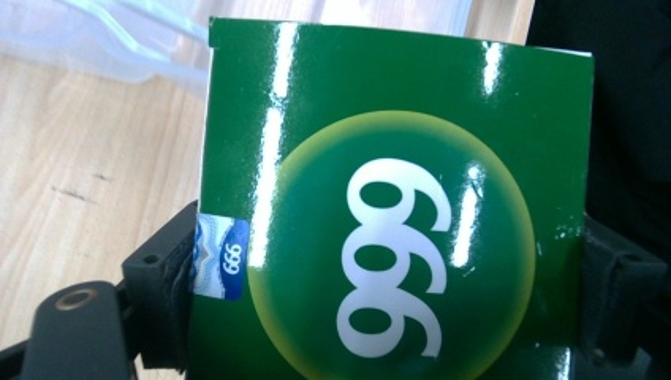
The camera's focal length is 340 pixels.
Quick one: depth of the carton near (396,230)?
7.0cm
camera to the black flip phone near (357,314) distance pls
No black flip phone in view, so I can't say.
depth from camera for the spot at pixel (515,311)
7.0cm
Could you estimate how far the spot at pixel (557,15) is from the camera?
28.2cm
